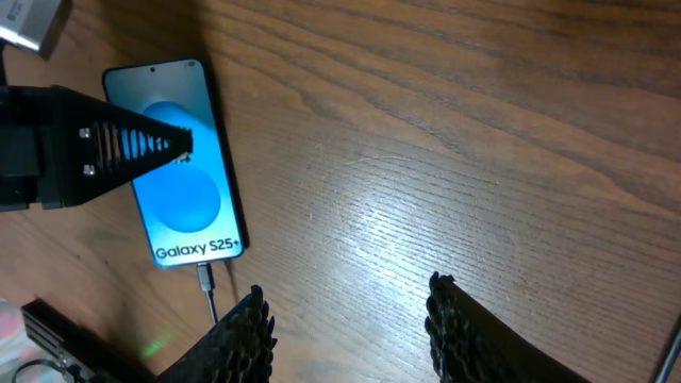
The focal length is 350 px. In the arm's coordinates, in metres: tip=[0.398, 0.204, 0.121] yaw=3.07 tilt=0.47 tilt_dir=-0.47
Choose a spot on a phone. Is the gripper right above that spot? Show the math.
Phone: pixel (162, 89)
Where the gripper would land: (429, 199)
Gap right in the picture ≈ -0.189 m
Gap up in the picture ≈ 0.065 m
Picture right, in the arm's axes = (cos(yaw), sin(yaw)) = (cos(3.07), sin(3.07)) = (-0.997, 0.072)
Picture up, in the arm's axes = (-sin(yaw), cos(yaw)) = (-0.072, -0.997)
Move = gap right × picture right + gap up × picture up = -0.189 × (-0.997, 0.072) + 0.065 × (-0.072, -0.997) = (0.184, -0.078) m
Goal = tip + move = (0.398, 0.204) + (0.184, -0.078) = (0.582, 0.126) m
Distance to move = √(0.184² + (-0.078)²) = 0.200 m
Lined up (within 0.02 m)? 0.200 ≥ 0.02, so no
